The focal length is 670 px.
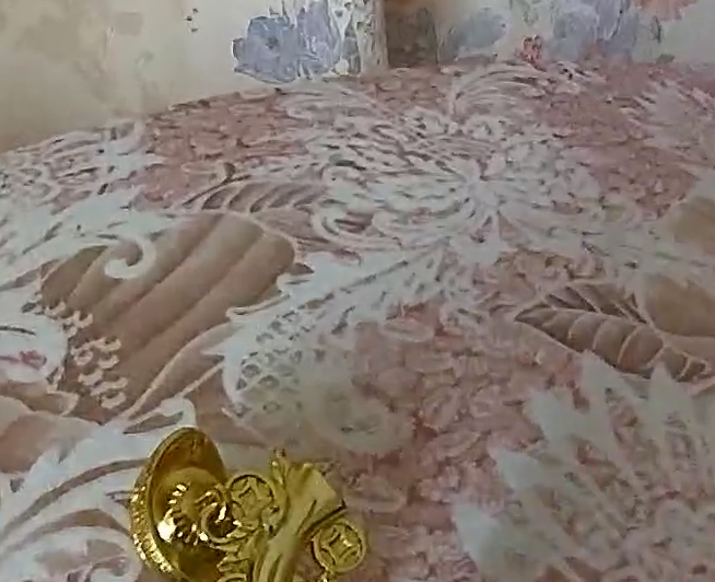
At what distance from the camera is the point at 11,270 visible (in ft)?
0.628

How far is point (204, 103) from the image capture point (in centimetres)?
28.6

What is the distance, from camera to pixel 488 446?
0.158 meters

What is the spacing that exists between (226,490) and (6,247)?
0.130m

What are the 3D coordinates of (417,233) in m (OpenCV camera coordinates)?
(0.020, -0.019, 0.221)

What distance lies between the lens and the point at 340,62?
1.500 feet

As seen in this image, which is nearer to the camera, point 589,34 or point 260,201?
point 260,201

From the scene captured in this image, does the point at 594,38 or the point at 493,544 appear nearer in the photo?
the point at 493,544

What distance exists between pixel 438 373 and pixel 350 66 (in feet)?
1.101

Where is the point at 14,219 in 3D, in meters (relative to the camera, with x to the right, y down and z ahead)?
(-0.116, -0.030, 0.213)

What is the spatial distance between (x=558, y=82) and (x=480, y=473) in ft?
0.899

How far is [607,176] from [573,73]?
13.0 centimetres

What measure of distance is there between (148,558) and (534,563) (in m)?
0.082

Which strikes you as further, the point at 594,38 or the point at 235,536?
the point at 594,38

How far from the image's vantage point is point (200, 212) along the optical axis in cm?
22.0

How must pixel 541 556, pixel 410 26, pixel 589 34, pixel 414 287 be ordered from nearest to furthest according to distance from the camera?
1. pixel 541 556
2. pixel 414 287
3. pixel 410 26
4. pixel 589 34

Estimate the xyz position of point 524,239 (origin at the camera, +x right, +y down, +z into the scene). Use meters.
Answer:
(0.057, -0.019, 0.228)

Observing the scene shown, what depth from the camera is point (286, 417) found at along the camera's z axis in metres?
0.158

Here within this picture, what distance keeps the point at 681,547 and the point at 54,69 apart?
0.575m

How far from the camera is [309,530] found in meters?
0.120

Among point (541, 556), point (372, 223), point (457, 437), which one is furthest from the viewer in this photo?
point (372, 223)

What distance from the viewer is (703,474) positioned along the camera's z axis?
0.525 feet

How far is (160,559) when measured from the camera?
0.376 ft
